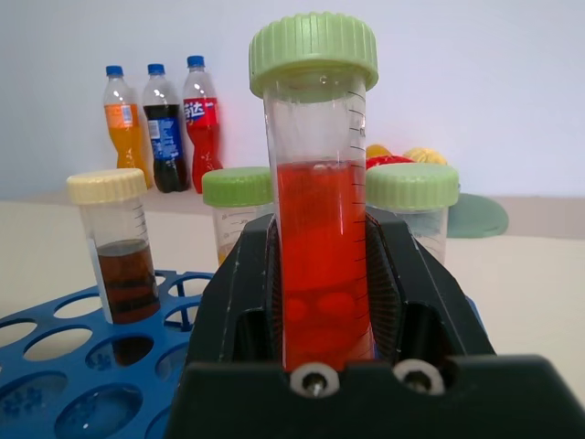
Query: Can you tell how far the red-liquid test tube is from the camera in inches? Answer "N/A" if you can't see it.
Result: 3.5
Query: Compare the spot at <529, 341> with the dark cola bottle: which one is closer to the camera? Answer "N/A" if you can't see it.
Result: spot at <529, 341>
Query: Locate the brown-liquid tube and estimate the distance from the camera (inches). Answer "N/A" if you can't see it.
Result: <120, 251>, 6.8 in
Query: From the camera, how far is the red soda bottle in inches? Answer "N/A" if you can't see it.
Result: 25.8
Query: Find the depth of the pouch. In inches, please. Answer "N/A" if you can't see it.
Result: N/A
